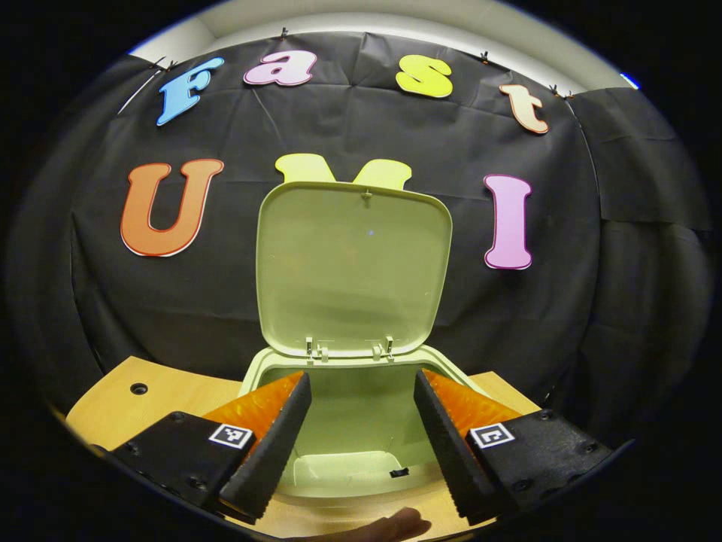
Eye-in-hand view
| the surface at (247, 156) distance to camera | 48 cm |
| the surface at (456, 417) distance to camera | 8 cm |
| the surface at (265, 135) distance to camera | 48 cm |
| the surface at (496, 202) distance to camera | 54 cm |
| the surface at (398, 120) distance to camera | 54 cm |
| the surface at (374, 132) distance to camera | 54 cm |
